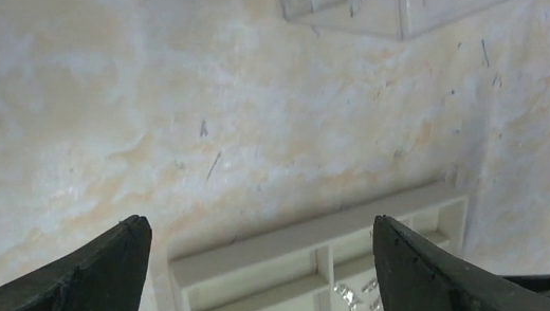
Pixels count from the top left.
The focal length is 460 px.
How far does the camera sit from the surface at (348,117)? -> Approx. 31.4 centimetres
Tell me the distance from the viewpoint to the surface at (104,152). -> Approx. 24.8 centimetres
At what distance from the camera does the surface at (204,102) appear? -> Approx. 26.5 centimetres
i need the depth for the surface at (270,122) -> Approx. 28.8 centimetres
